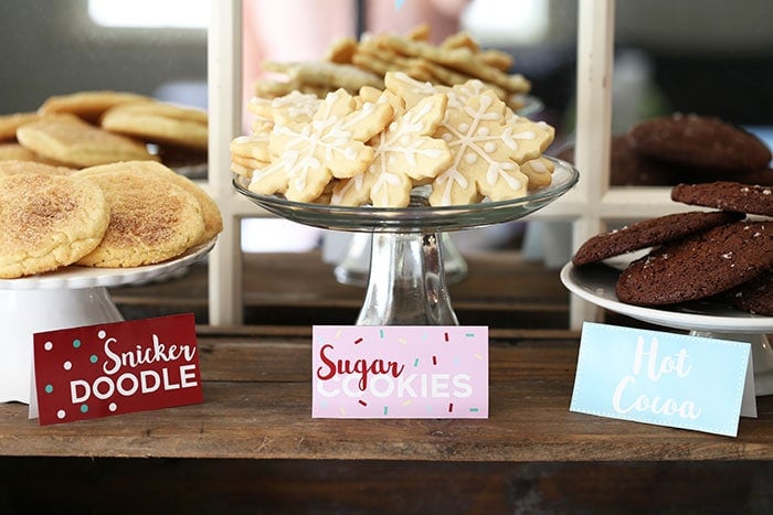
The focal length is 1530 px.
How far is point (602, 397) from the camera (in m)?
0.86
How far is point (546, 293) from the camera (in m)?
1.18
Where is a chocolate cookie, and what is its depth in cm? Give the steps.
Pixel: (649, 233)
Opposite edges: (572, 257), (740, 213)
Span in pixels = sqrt((740 - 572)^2 + (257 - 213)^2) = 174 px
Actual span: about 10.0 cm
Depth = focal length * actual span / span in pixels = 1530 * 10.0 / 174 = 87.9 cm
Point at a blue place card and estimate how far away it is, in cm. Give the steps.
Pixel: (663, 377)
Opposite edges: (579, 366), (753, 393)
Span in pixels = sqrt((753 - 579)^2 + (393 - 366)^2) = 176 px
Actual span: about 9.7 cm
Depth = focal length * actual span / span in pixels = 1530 * 9.7 / 176 = 84.3 cm
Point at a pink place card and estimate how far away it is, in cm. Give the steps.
Pixel: (400, 372)
Opposite edges: (311, 372), (486, 372)
Span in pixels = 486 - 311 = 175 px
Actual span: about 9.7 cm
Depth = focal length * actual span / span in pixels = 1530 * 9.7 / 175 = 84.8 cm
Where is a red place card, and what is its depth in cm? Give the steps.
Pixel: (116, 368)
Opposite edges: (34, 382), (198, 355)
Span in pixels = sqrt((198 - 34)^2 + (382 - 355)^2) = 166 px
Actual span: about 9.2 cm
Depth = focal length * actual span / span in pixels = 1530 * 9.2 / 166 = 84.8 cm
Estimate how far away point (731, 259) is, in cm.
84.6
